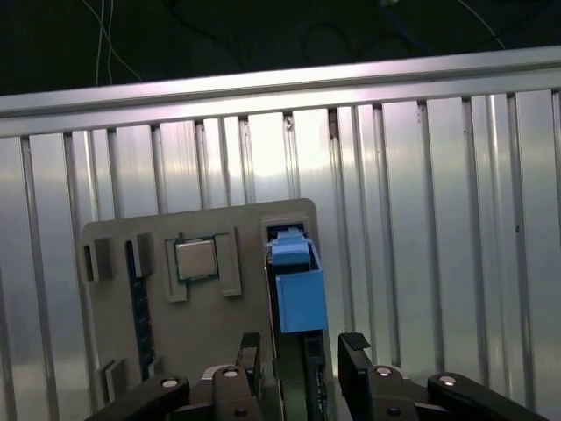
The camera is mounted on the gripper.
- If this photo were rotated a full 360 degrees, would the hard drive seen at (297, 294) end up to the right or left of the CPU chip seen at (196, 260)?
(a) left (b) right
- b
- Putting the hard drive seen at (297, 294) and the CPU chip seen at (196, 260) in a lunchbox without changing their sideways order in the image, on which side does the hard drive seen at (297, 294) end up: right or left?
(a) left (b) right
- b
